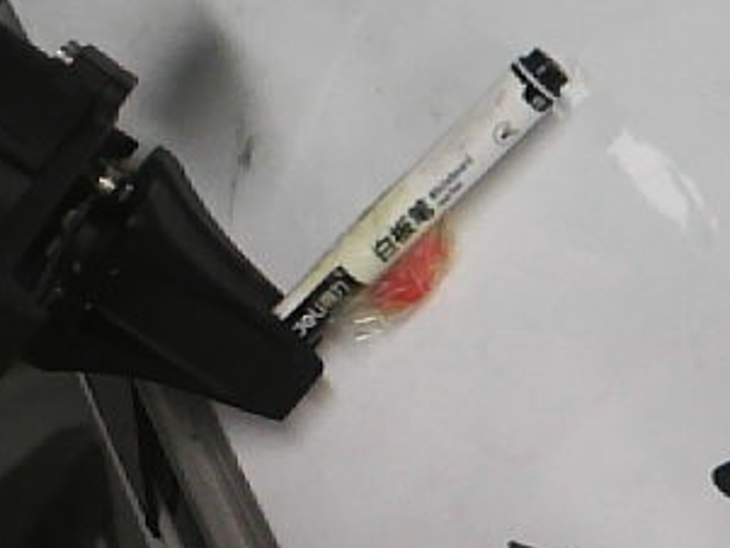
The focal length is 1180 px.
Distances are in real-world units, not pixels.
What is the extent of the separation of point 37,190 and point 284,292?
10.8 centimetres

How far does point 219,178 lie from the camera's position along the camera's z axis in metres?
0.398

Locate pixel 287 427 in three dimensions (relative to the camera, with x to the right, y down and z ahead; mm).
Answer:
(-23, 45, 357)

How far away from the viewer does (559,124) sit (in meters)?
0.318

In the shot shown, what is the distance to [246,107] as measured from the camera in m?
0.396

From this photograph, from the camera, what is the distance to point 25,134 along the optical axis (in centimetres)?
28.4

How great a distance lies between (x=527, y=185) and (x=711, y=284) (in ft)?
0.201

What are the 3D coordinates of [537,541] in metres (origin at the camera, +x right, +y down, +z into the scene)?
(0.043, 0.067, 0.300)

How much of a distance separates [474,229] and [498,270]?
1.5 centimetres

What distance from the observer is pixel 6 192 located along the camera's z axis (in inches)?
11.14

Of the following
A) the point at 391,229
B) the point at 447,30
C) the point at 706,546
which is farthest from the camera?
the point at 447,30

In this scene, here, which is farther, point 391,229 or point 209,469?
point 209,469

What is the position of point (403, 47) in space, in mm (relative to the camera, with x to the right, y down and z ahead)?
(12, -69, 358)

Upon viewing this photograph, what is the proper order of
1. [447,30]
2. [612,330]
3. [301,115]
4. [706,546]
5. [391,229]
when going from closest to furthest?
[706,546]
[612,330]
[391,229]
[447,30]
[301,115]

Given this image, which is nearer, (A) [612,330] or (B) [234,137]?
(A) [612,330]

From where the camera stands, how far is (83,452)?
0.107 meters

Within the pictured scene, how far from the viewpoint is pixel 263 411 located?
1.101ft

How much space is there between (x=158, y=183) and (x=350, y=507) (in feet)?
0.343

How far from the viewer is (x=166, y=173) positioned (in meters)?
0.326

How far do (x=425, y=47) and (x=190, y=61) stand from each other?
103 millimetres

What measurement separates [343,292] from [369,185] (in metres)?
0.042

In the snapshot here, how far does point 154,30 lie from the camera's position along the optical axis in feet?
1.424

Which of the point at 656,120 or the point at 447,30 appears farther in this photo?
the point at 447,30
